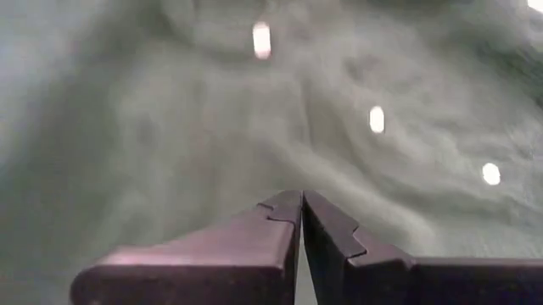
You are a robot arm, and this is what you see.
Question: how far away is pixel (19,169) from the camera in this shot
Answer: About 13.2 cm.

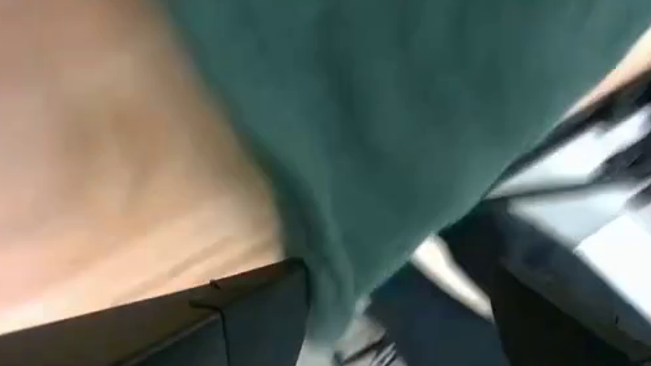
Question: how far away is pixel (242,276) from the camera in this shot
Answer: About 9.5 cm.

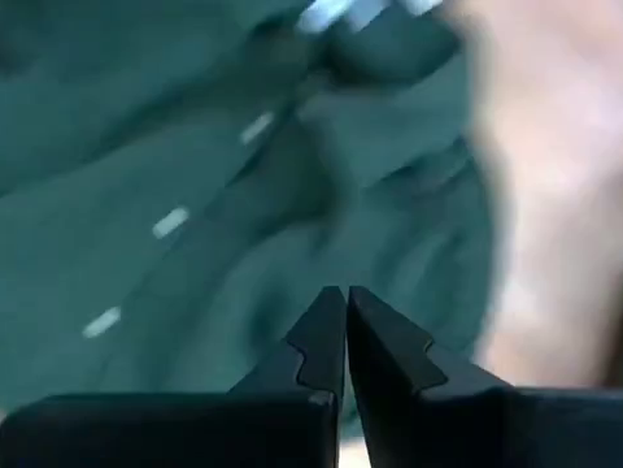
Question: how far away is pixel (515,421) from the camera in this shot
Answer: About 3.6 cm.

